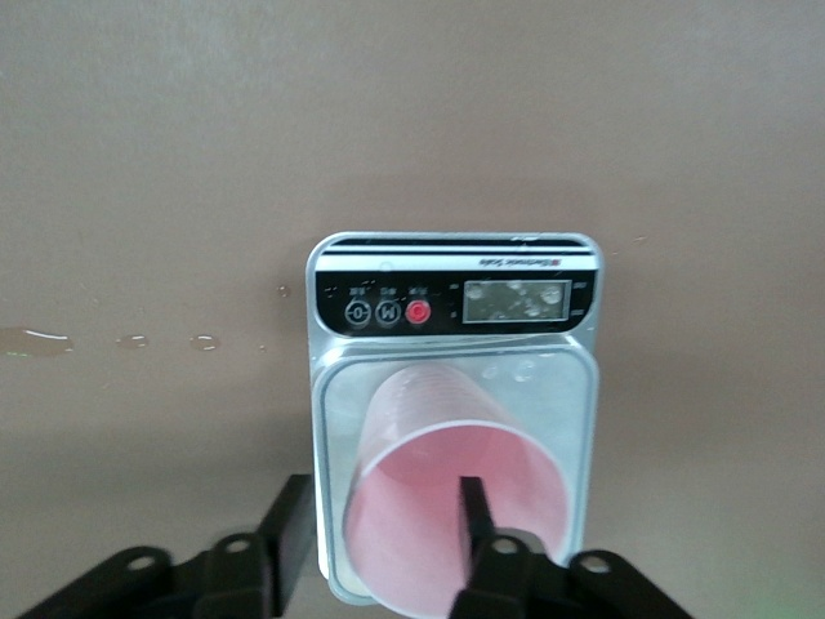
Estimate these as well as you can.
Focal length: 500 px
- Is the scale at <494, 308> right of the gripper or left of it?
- Right, no doubt.
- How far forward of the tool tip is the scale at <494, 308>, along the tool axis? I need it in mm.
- It's 93 mm.
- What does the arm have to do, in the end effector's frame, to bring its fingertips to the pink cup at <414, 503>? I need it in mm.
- The gripper should go 9 mm to the right, 29 mm down and 60 mm forward.
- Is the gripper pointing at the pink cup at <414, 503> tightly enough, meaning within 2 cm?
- no
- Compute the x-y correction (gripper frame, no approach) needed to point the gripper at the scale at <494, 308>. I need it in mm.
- Aligning the claw with the scale at <494, 308> in the gripper frame takes 49 mm to the right and 57 mm up.
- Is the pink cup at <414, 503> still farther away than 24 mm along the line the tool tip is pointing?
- yes
